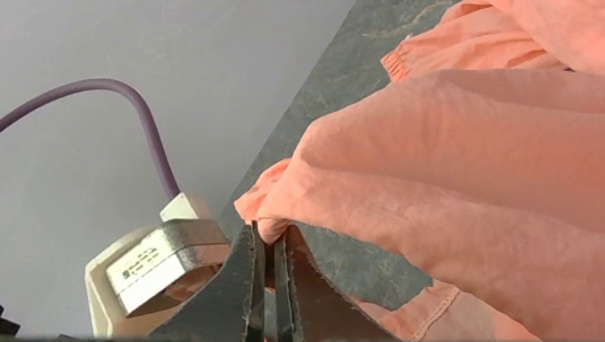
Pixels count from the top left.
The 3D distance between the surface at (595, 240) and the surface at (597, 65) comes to 11.5 centimetres.
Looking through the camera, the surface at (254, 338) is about 7.8 centimetres away.
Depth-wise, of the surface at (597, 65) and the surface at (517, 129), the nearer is the surface at (517, 129).
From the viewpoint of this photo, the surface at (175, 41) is 71.0 centimetres away.
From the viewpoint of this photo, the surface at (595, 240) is 16.9 centimetres away.
